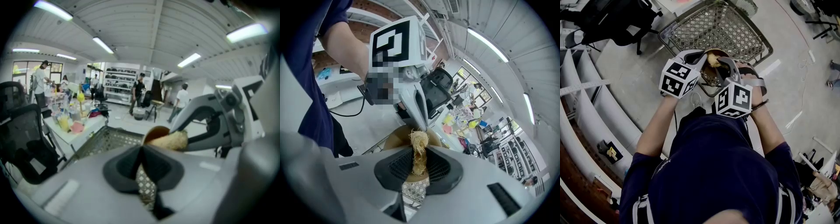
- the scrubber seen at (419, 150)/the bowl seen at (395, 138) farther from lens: the bowl
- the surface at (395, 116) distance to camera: 124 cm
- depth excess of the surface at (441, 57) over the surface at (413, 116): 287 cm
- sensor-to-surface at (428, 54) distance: 157 cm
